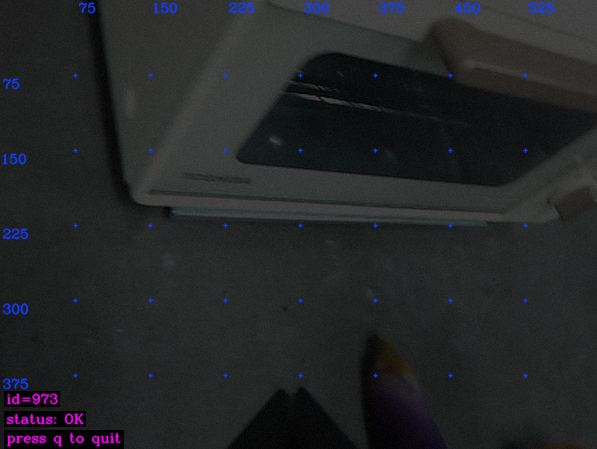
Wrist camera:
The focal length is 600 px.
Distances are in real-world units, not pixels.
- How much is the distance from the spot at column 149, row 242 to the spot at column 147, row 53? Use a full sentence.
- The direct distance between the spot at column 149, row 242 and the spot at column 147, row 53 works out to 10.9cm.
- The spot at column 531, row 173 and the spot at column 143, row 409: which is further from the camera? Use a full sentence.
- When the spot at column 531, row 173 and the spot at column 143, row 409 are compared by camera distance, the farther is the spot at column 531, row 173.
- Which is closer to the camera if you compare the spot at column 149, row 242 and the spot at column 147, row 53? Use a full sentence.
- Depth-wise, of the spot at column 149, row 242 and the spot at column 147, row 53, the nearer is the spot at column 147, row 53.
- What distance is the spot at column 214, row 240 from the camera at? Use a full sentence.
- The estimated depth of the spot at column 214, row 240 from the camera is 38.3cm.
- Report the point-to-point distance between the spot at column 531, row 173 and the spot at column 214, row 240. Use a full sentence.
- Taking depth into account, the spot at column 531, row 173 and the spot at column 214, row 240 are 23.2cm apart.
